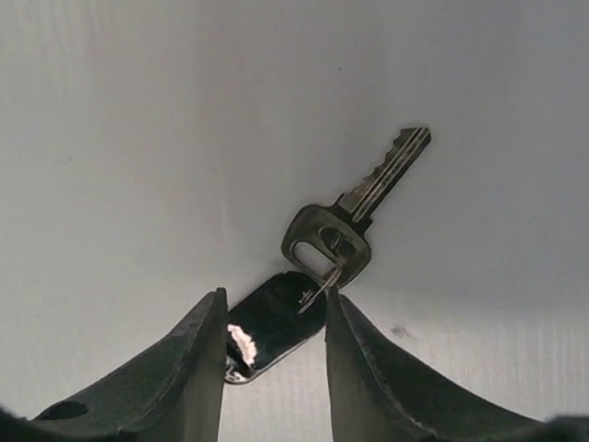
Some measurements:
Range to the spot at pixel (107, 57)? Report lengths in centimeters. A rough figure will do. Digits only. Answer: 16
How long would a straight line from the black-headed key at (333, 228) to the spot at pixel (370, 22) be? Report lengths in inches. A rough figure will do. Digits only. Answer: 2
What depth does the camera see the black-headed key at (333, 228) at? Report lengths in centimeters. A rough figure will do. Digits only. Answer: 16
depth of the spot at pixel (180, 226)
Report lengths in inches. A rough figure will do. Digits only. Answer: 7
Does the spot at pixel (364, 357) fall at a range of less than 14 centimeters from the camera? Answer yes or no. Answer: yes
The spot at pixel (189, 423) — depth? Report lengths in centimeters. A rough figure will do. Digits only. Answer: 9
